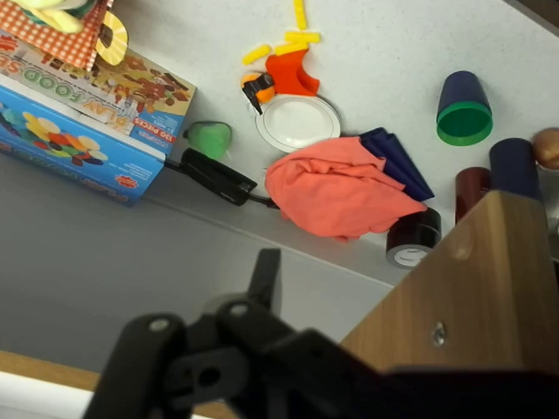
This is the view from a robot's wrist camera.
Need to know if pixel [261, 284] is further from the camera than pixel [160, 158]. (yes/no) No.
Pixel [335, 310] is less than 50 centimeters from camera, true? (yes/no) No.
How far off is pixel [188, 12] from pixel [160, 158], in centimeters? About 22.0 centimeters.
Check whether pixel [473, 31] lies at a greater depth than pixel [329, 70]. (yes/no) No.
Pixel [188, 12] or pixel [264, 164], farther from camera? Pixel [264, 164].
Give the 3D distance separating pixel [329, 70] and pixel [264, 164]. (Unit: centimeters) About 27.4 centimeters.
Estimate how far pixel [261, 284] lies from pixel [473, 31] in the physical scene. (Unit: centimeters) About 63.2 centimeters.
